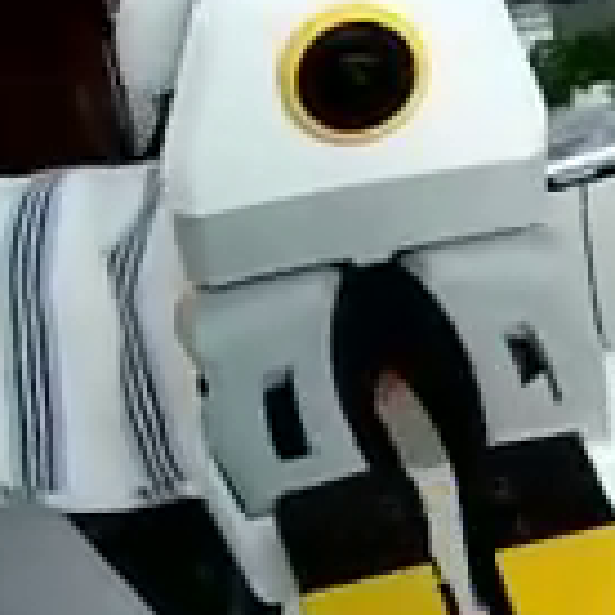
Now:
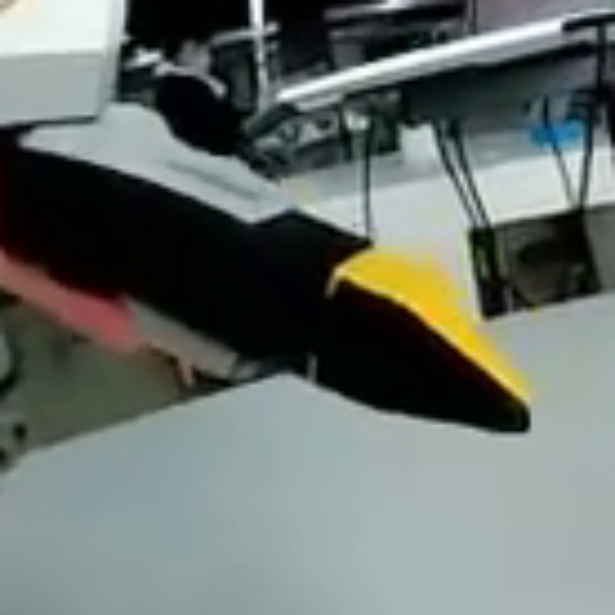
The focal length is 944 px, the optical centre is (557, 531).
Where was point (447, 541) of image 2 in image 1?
out of view
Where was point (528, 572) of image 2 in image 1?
out of view
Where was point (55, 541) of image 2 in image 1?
out of view
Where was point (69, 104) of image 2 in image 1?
moved
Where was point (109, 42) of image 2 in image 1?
moved
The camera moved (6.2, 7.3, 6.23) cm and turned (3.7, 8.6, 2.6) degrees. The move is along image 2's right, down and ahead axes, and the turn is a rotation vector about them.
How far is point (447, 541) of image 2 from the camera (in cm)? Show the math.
In image 1: out of view, so can't triangulate
Depth by eye ≈ 28.9 cm
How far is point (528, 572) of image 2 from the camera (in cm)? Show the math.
In image 1: out of view, so can't triangulate
Depth by eye ≈ 26.3 cm
